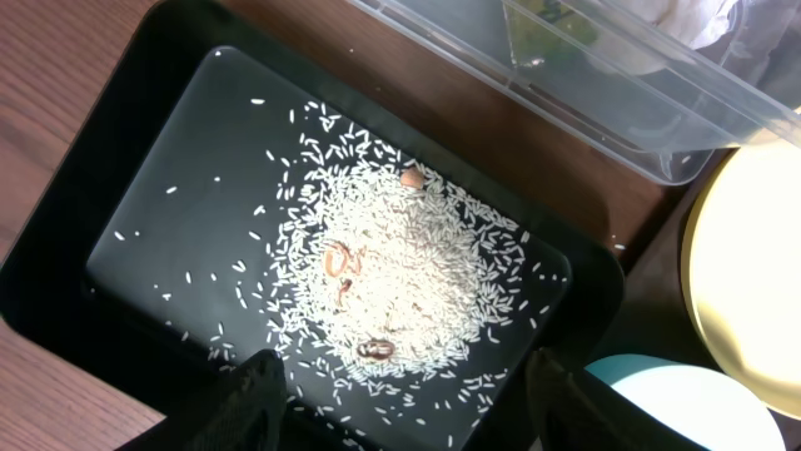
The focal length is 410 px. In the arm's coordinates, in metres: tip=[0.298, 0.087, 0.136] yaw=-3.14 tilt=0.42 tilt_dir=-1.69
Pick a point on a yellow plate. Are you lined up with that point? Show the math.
Yellow plate: at (741, 246)
Spot straight below the gripper: (389, 275)
Offset right in the picture ≈ 0.209 m
Offset up in the picture ≈ 0.018 m
Picture right, in the arm's axes = (cos(yaw), sin(yaw)) = (cos(-3.14), sin(-3.14)) = (-1.000, -0.002)
Picture up, in the arm's axes = (-sin(yaw), cos(yaw)) = (0.002, -1.000)
Move = offset right × picture right + offset up × picture up = 0.209 × (-1.000, -0.002) + 0.018 × (0.002, -1.000) = (-0.209, -0.018) m
Goal = tip + move = (0.298, 0.087) + (-0.209, -0.018) = (0.089, 0.069) m
Length of the move = √((-0.209)² + (-0.018)²) = 0.210 m
Lined up (within 0.02 m)? 0.210 ≥ 0.02, so no
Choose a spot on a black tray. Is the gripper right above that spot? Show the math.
Black tray: at (73, 318)
Spot straight below the gripper: (389, 275)
Offset right in the picture ≈ -0.172 m
Offset up in the picture ≈ -0.025 m
Picture right, in the arm's axes = (cos(yaw), sin(yaw)) = (cos(-3.14), sin(-3.14)) = (-1.000, -0.002)
Picture up, in the arm's axes = (-sin(yaw), cos(yaw)) = (0.002, -1.000)
Move = offset right × picture right + offset up × picture up = -0.172 × (-1.000, -0.002) + (-0.025) × (0.002, -1.000) = (0.172, 0.025) m
Goal = tip + move = (0.298, 0.087) + (0.172, 0.025) = (0.470, 0.112) m
Length of the move = √(0.172² + 0.025²) = 0.174 m
Lined up (within 0.02 m)? 0.174 ≥ 0.02, so no
